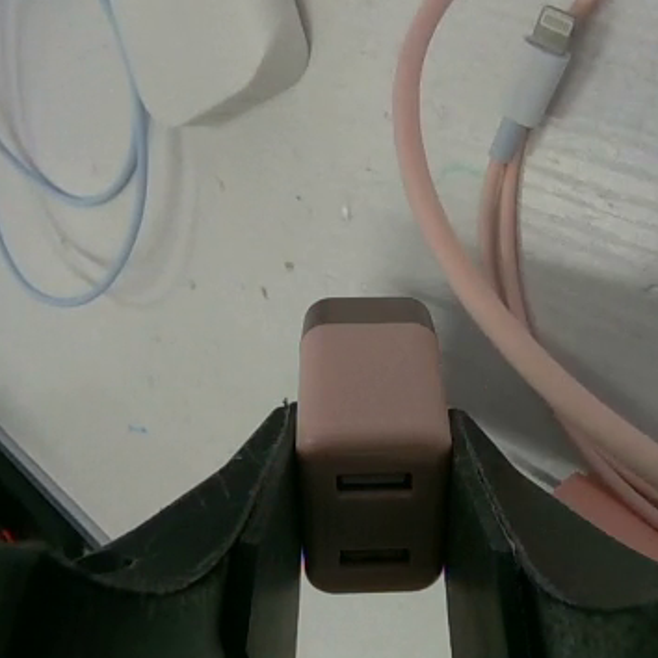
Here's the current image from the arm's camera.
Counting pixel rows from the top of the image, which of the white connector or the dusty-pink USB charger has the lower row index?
the white connector
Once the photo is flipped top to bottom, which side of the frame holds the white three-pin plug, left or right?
left
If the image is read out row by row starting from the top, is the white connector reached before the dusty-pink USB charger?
yes
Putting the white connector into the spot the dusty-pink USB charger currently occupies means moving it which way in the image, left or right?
left
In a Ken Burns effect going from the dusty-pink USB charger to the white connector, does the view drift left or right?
right
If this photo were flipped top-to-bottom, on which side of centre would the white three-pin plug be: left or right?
left
